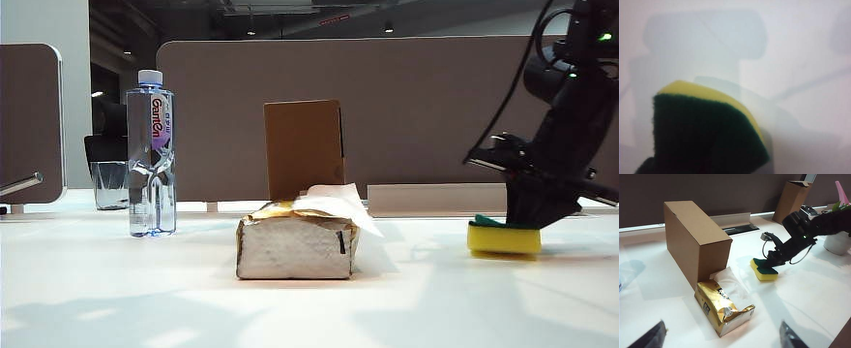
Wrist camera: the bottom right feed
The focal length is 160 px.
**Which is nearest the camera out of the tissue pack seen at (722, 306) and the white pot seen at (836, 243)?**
The tissue pack is nearer the lens.

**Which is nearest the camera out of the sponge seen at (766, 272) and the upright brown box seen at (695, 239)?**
The upright brown box is nearer the lens.

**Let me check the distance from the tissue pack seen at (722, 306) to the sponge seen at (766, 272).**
I get 24.3 cm.

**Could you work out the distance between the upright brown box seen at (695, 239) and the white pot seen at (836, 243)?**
That's roughly 76.5 cm.

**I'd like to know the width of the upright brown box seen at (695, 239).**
25.8 cm or so.

